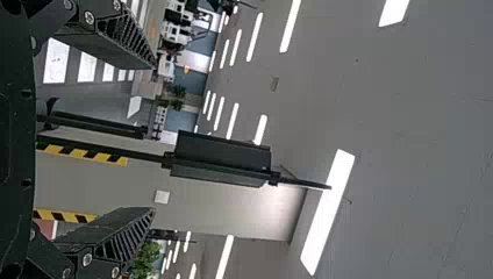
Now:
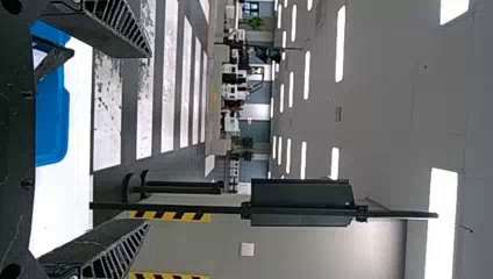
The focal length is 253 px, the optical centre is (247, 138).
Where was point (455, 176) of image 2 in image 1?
[352, 158]
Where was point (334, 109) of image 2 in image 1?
[271, 78]
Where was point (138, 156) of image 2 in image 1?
[47, 80]
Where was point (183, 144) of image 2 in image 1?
[106, 78]
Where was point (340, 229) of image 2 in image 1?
[252, 189]
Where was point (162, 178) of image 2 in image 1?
[74, 110]
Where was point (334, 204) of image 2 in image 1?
[252, 166]
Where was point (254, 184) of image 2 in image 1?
[180, 135]
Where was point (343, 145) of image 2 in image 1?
[272, 115]
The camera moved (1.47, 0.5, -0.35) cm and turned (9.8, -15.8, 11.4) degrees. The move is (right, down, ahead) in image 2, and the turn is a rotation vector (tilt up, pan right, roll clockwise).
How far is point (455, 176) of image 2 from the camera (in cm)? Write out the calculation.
In image 1: (352, 158)
Lens distortion: small
Without the rotation = (352, 158) rotated by (-9.8, 15.8, -11.4) degrees = (458, 176)
Shift in x = 458 - 455 = 3 px, too small to triangulate
Depth ~ 186.1 cm
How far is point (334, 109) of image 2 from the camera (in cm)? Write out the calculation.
In image 1: (271, 78)
Lens distortion: small
Without the rotation = (271, 78) rotated by (-9.8, 15.8, -11.4) degrees = (334, 109)
Shift in x = 334 - 334 = 0 px, too small to triangulate
Depth ~ 441.9 cm
